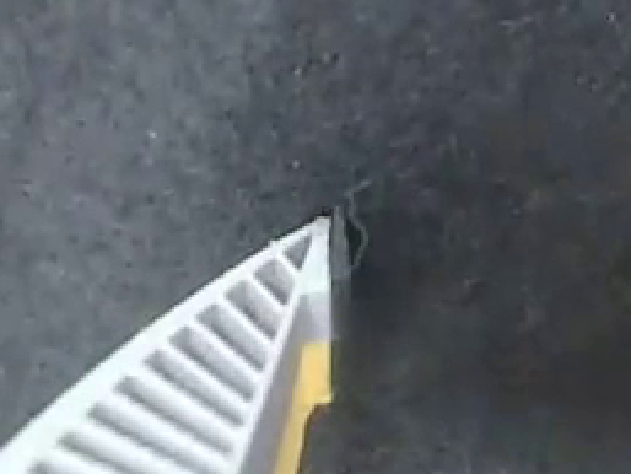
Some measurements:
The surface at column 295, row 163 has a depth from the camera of one hundred twenty-nine millimetres.
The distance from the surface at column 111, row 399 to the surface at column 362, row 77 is forty-five millimetres.
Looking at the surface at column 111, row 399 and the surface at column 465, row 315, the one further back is the surface at column 465, row 315.
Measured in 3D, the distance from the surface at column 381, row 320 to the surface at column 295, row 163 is twenty-two millimetres.
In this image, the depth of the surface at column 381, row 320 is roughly one hundred thirty-four millimetres.
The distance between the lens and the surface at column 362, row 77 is one hundred twenty-five millimetres.
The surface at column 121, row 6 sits one hundred twenty-eight millimetres from the camera.
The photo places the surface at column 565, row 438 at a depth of one hundred thirty-three millimetres.
